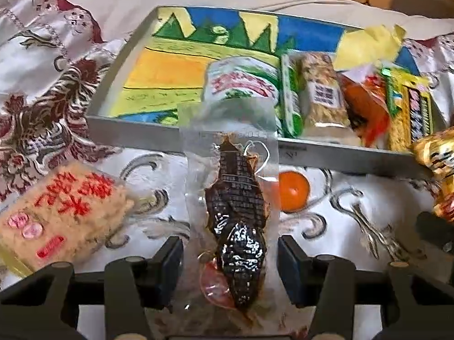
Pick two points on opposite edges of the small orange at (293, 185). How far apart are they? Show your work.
Actual size ≈ 3.3 cm
Endpoints: (292, 170), (296, 211)
Size in the image = √((296 - 292)² + (211 - 170)²) = 41 px
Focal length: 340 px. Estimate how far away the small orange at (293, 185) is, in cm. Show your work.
Distance from the camera = focal length · actual size / size in the image = 340 · 3.3 / 41 = 27.4 cm
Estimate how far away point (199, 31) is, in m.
0.441
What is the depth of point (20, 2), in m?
0.350
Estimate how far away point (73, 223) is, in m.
0.209
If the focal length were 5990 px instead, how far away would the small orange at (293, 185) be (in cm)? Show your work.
Distance from the camera = focal length · actual size / size in the image = 5990 · 3.3 / 41 = 482.1 cm
